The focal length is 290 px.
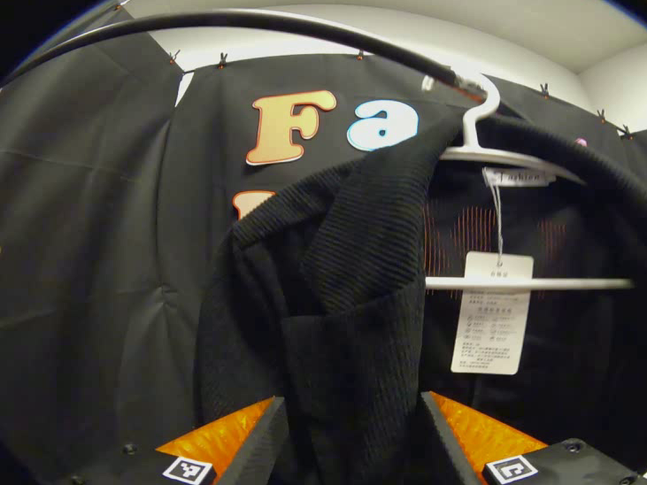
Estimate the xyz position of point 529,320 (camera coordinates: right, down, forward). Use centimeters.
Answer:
(13.8, 5.7, 14.6)

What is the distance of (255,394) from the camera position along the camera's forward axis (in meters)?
0.172

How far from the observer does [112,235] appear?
585 millimetres

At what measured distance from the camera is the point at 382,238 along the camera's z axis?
5.50 inches

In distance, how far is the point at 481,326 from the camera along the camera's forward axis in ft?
0.506

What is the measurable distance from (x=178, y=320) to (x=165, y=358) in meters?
0.143

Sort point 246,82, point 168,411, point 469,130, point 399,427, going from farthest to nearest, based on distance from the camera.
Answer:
point 246,82 > point 168,411 > point 469,130 > point 399,427

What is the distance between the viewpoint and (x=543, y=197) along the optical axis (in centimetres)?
14.5

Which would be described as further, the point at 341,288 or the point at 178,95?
the point at 178,95

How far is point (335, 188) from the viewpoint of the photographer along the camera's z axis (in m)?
0.182

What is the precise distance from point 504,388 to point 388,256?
0.476ft

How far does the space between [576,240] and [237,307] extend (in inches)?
9.62

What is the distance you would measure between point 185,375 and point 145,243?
46.9 cm

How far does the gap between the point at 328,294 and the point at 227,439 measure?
4.08 inches

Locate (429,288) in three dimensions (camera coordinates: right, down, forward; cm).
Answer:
(6.6, 3.2, 16.5)

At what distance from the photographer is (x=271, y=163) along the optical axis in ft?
2.513

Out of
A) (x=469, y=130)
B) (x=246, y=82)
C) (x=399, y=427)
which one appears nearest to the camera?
(x=399, y=427)

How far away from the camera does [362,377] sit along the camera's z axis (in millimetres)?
132

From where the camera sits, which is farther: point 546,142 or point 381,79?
point 381,79

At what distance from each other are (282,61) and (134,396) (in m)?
1.319

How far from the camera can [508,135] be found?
0.477 feet

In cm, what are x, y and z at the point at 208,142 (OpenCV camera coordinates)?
(-39.0, -38.8, 84.4)

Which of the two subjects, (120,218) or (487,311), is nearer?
(487,311)
